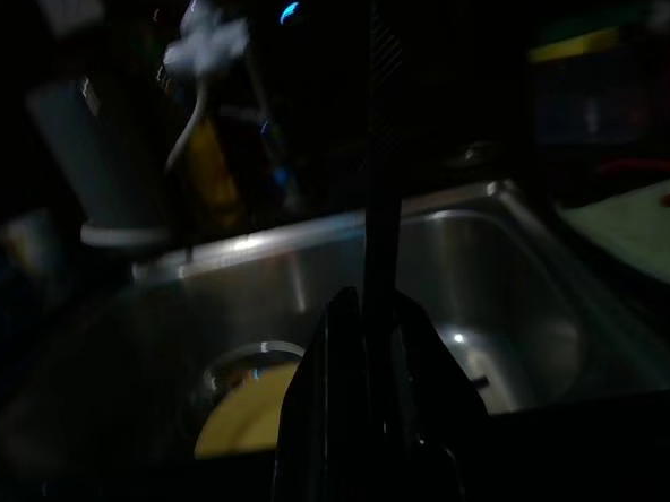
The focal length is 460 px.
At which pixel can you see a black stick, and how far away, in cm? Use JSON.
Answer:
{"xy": [384, 140], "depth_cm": 7.0}

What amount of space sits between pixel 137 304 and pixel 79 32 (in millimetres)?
385

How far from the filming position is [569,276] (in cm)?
35.6

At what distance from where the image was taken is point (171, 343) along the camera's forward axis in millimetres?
629

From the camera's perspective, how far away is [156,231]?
627 millimetres

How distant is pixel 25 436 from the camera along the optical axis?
1.438ft

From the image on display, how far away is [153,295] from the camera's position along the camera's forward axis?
0.621 metres

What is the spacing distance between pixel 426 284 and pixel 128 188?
416 mm

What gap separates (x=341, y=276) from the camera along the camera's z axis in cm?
60.6

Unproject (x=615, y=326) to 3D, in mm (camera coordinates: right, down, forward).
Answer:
(176, 47, 290)

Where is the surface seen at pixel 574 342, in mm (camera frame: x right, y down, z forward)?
(167, 64, 322)

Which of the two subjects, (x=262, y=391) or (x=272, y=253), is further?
(x=272, y=253)

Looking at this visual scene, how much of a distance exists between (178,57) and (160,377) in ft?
1.379

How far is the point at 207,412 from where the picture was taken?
56.9 centimetres

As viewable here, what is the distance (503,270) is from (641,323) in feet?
0.731

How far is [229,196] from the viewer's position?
672mm

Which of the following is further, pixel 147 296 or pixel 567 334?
pixel 147 296

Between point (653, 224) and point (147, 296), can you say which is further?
point (147, 296)
